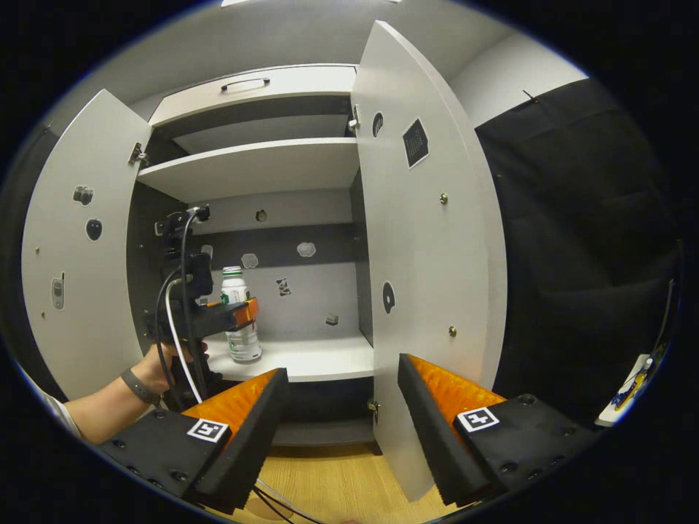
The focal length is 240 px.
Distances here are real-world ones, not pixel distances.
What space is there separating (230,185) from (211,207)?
152mm

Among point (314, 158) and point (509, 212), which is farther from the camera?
point (509, 212)

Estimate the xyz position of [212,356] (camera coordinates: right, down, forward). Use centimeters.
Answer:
(-28.2, 22.5, 38.6)

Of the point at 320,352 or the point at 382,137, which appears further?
the point at 320,352

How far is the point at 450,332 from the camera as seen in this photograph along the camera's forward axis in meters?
0.13

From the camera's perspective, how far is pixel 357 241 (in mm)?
555

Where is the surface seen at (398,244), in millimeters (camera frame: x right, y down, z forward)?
(49, -19, 224)

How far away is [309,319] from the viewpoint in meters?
0.60

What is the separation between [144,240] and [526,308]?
1.18 m

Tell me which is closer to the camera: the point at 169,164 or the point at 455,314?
the point at 455,314

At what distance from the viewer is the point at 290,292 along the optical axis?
0.60 meters

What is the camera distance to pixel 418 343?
18.2 centimetres

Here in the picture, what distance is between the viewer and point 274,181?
0.51m

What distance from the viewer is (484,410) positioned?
6.4 cm

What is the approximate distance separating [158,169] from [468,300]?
526 mm

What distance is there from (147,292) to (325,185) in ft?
1.73

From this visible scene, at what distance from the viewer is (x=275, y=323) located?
1.925 feet
